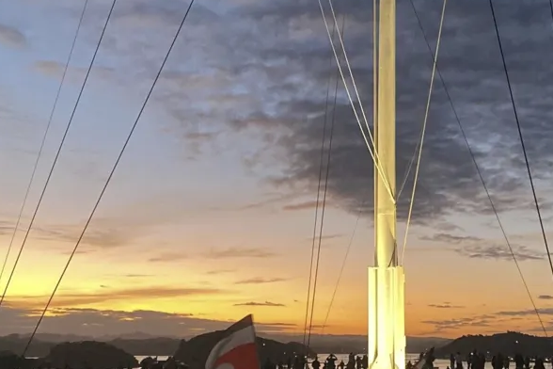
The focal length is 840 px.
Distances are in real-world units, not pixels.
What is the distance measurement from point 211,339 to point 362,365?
4985cm

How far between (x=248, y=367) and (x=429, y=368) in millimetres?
4601

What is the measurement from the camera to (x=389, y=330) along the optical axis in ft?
55.8

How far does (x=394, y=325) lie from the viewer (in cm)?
1703

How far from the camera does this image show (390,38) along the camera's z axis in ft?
59.3

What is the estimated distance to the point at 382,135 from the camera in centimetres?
1789

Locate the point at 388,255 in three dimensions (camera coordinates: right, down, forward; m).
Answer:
(2.35, 1.49, 17.51)

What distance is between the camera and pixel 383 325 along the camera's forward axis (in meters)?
17.0

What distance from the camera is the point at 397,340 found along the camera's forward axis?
17.0 metres

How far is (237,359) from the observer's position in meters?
8.46

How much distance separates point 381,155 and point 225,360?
1001 centimetres

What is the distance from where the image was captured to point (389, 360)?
55.4ft

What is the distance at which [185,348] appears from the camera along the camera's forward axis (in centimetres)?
827

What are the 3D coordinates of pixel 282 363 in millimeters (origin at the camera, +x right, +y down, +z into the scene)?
(416, 12171, 56905)

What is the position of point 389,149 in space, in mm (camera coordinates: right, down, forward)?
(2401, -745, 17790)
